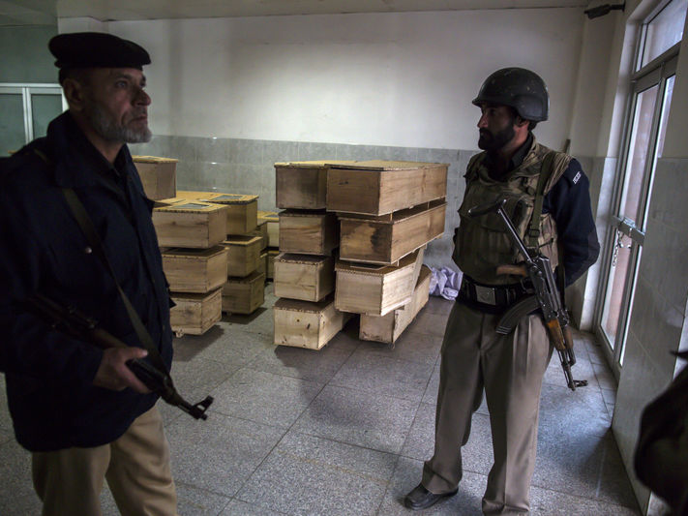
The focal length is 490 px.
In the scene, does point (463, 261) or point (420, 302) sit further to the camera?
point (420, 302)

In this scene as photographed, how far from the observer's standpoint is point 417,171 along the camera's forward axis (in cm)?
398

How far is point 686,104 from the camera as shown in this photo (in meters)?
2.32

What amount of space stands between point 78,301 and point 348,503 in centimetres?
162

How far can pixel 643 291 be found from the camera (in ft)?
8.73

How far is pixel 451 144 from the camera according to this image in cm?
598

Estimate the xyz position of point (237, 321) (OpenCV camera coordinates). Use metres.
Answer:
(-1.04, 0.62, 4.70)

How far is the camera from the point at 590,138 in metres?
5.29

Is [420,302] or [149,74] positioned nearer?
[420,302]

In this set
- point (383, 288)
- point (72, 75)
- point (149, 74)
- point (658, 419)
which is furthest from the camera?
point (149, 74)

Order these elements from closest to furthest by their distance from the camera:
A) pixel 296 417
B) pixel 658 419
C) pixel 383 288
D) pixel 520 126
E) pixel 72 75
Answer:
pixel 658 419, pixel 72 75, pixel 520 126, pixel 296 417, pixel 383 288

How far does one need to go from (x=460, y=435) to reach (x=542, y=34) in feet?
16.2

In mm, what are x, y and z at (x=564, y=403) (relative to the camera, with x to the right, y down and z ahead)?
(1529, 1008, 3410)

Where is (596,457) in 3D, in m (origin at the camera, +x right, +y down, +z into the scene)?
(1.43, 1.13, 2.79)

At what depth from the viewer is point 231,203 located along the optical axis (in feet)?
15.3

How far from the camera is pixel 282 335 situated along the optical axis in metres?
4.01

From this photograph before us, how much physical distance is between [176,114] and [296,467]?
18.9ft

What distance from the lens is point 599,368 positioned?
13.1 ft

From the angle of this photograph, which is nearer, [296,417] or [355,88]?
[296,417]

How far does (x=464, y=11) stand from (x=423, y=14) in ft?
1.58

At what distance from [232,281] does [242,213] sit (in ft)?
2.24

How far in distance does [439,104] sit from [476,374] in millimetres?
4451

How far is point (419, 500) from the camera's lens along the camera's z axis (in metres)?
2.31
